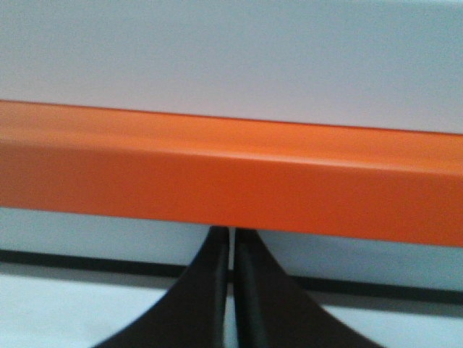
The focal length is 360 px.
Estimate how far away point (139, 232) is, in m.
0.146
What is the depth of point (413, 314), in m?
0.143
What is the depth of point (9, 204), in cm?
9.8
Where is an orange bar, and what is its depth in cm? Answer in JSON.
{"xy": [349, 181], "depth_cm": 8.7}
